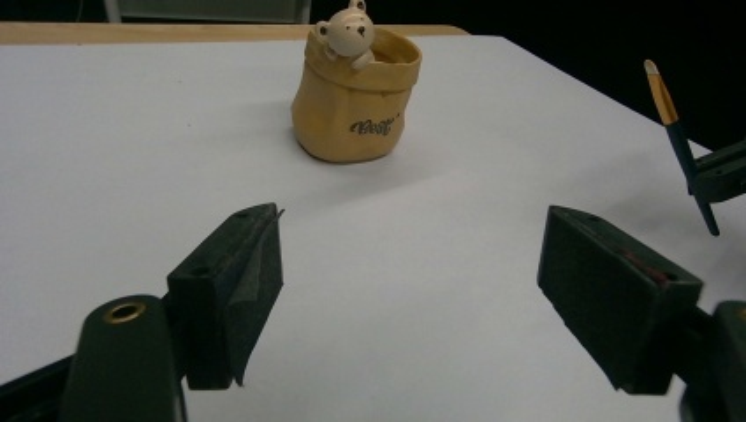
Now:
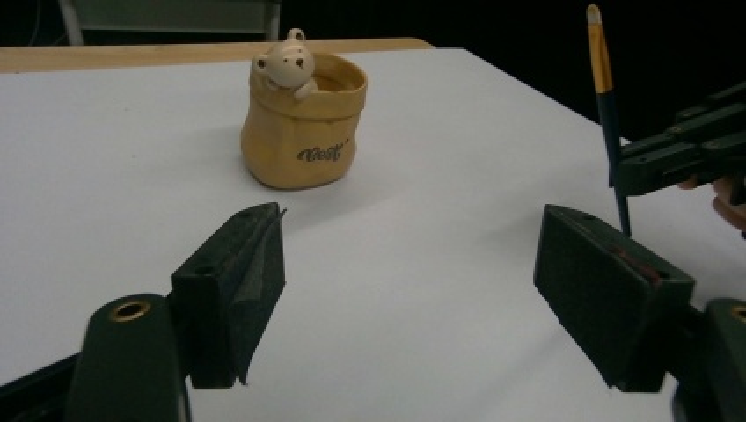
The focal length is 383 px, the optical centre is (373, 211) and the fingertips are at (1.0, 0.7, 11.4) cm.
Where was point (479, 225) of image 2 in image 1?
[520, 213]
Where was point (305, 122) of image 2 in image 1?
[360, 93]
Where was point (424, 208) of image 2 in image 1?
[471, 188]
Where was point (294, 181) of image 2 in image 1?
[344, 154]
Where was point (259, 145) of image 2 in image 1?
[312, 116]
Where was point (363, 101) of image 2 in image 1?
[416, 75]
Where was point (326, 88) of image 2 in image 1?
[382, 60]
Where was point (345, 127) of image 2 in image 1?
[398, 101]
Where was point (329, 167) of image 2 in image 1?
[379, 142]
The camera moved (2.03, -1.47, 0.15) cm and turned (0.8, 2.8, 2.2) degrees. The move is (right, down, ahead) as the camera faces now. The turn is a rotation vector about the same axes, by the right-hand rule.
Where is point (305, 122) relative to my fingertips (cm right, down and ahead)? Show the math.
In image 1: (360, 93)
Lens distortion: small
Without the rotation = (360, 93) rotated by (-0.8, -2.8, -2.2) degrees = (337, 99)
Disparity in x = 337 - 305 = 32 px
Pixels from centre = 337 - 373 = -36 px
Depth = (focal length · move right - pixels from centre · move ahead) / disparity = (383 · 2.03 - (-36) · 0.15) / 32 = (777.49 - (-5.4)) / 32 = 782.89 / 32 = 24.5 cm
Right of the camera = (x - centre x) · depth / focal length = (305 - 373) · 24.5 / 383 = -4.3 cm
Down from the camera = (y - centre y) · depth / focal length = (122 - 211) · 24.5 / 383 = -5.7 cm
Offset = (right, down, depth) - fingertips = (-4.3, -5.7, 24.5) - (1.0, 0.7, 11.4) = (-5.3, -6.4, 13.1) cm
Between the fingers? no
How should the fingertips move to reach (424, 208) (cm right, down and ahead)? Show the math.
In image 1: (471, 188)
Lens distortion: small
Without the rotation = (471, 188) rotated by (-0.8, -2.8, -2.2) degrees = (450, 190)
Disparity in x = 450 - 424 = 26 px
Pixels from centre = 450 - 373 = 77 px
Depth = (focal length · move right - pixels from centre · move ahead) / disparity = (383 · 2.03 - 77 · 0.15) / 26 = (777.49 - 11.55) / 26 = 765.94 / 26 = 29.5 cm
Right of the camera = (x - centre x) · depth / focal length = (424 - 373) · 29.5 / 383 = 3.9 cm
Down from the camera = (y - centre y) · depth / focal length = (208 - 211) · 29.5 / 383 = -0.2 cm
Offset = (right, down, depth) - fingertips = (3.9, -0.2, 29.5) - (1.0, 0.7, 11.4) = (2.9, -0.9, 18.1) cm
Between the fingers? no
